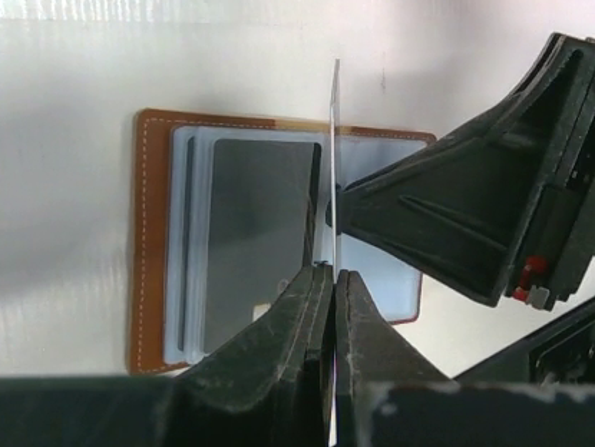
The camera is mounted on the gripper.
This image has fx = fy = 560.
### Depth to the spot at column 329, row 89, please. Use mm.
The depth is 253mm.

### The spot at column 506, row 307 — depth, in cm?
Around 38.0cm.

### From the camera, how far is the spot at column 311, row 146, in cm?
Roughly 24.2cm.

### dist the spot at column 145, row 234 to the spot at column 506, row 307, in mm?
About 266mm apart.

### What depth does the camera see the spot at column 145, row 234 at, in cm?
I'd estimate 21.6cm.

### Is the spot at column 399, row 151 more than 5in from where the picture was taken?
Yep

